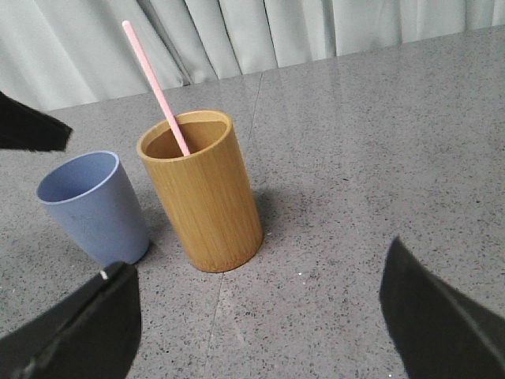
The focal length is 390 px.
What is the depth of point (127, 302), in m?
0.106
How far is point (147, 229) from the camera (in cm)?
41.8
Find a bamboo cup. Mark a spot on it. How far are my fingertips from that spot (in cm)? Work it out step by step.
Where the fingertips would meet: at (260, 287), depth ~ 11.7 cm
Bamboo cup: at (202, 187), depth ~ 30.8 cm
Forward = object depth - fingertip depth = 30.8 - 11.7 = 19.1 cm
Right of the fingertips ~ -4.1 cm
Down from the fingertips ~ -2.6 cm
Distance = sqrt(forward**2 + right**2 + down**2) = sqrt(19.1**2 + (-4.1)**2 + (-2.6)**2) = 19.7 cm
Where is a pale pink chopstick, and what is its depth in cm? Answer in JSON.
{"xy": [127, 25], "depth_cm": 30.7}
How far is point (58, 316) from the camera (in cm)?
8.3
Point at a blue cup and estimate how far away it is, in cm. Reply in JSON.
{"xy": [88, 195], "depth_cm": 33.4}
